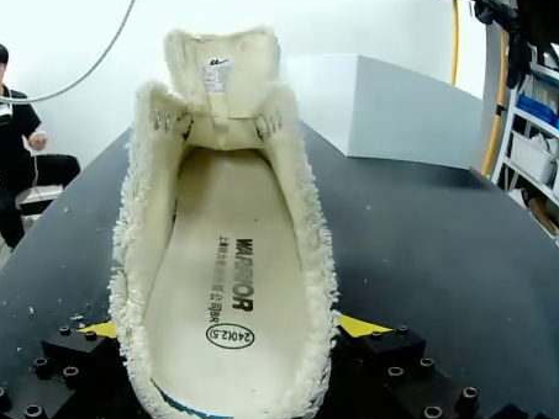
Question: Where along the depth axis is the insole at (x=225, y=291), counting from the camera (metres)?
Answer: approx. 0.102 metres

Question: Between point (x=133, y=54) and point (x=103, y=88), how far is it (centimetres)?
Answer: approx. 27.0 centimetres

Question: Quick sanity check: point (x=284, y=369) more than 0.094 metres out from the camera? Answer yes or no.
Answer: no

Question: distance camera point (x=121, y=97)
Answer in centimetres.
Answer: approx. 120.0 centimetres

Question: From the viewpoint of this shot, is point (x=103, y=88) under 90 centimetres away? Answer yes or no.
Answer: no

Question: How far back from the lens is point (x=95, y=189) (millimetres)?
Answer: approx. 225 millimetres

